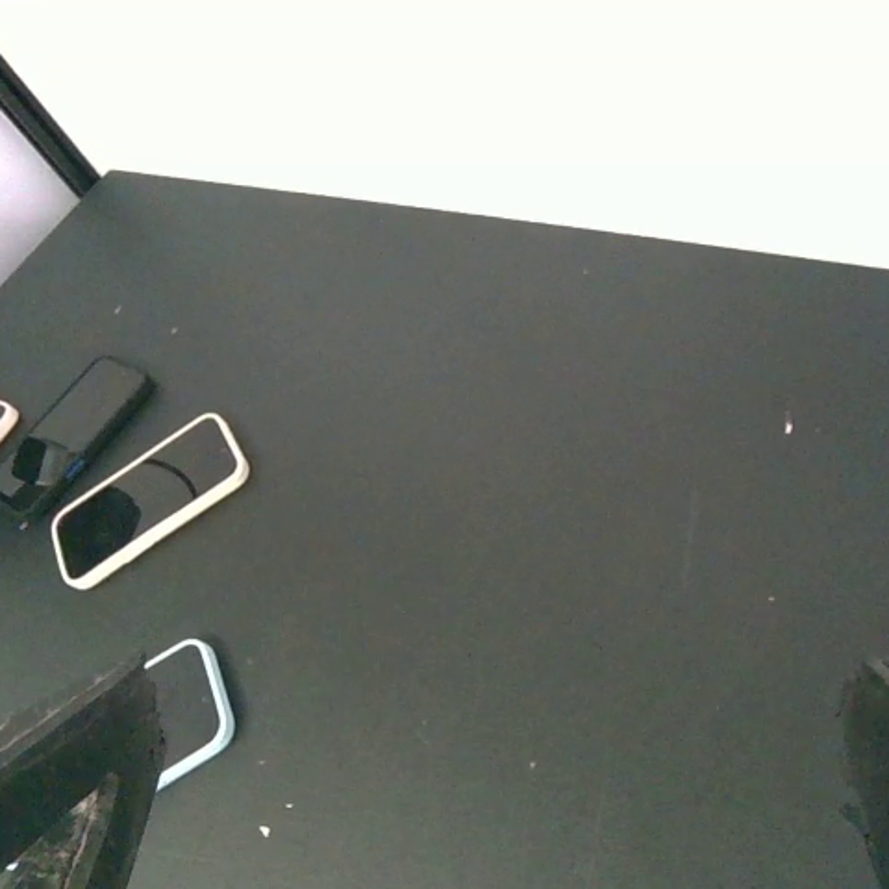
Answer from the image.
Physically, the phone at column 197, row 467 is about 155 mm in length.
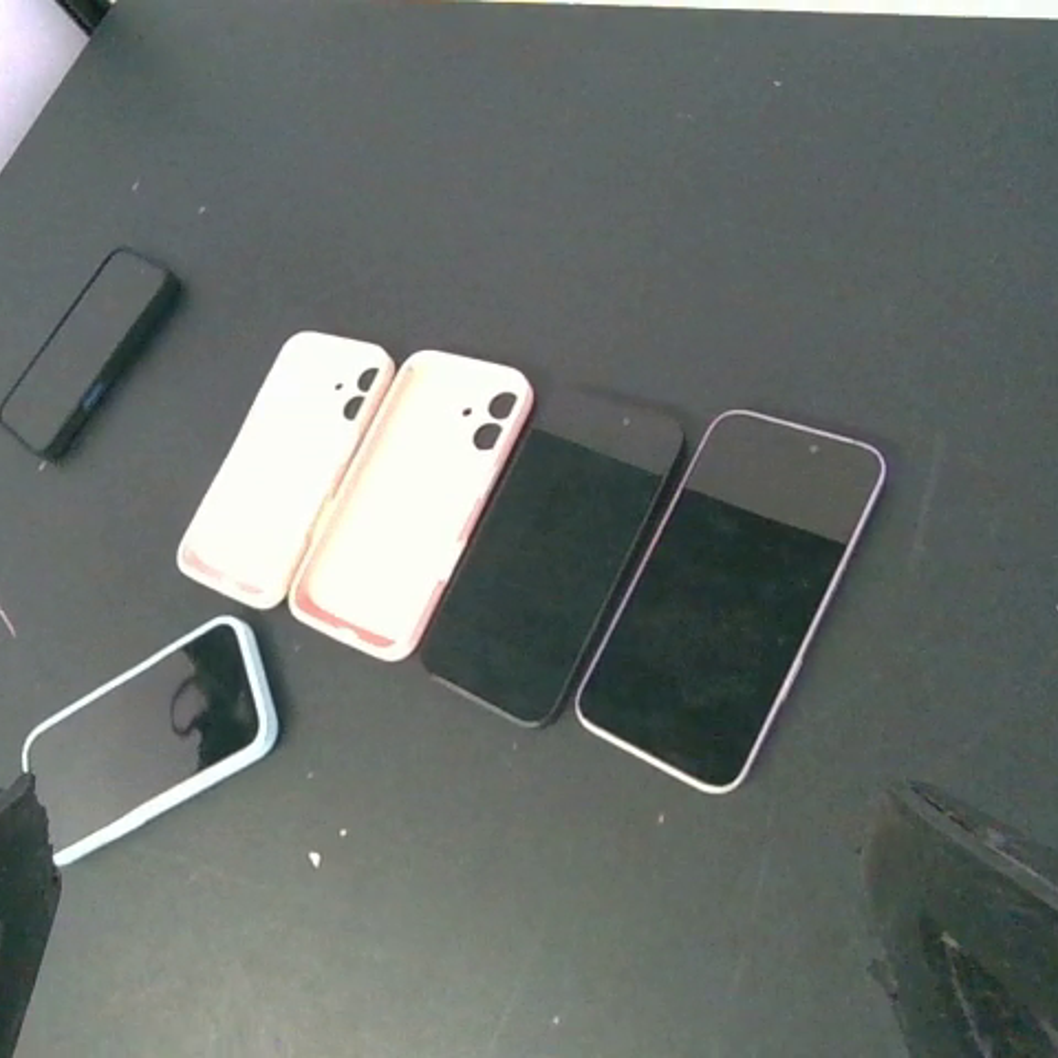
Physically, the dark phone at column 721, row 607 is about 149 mm in length.
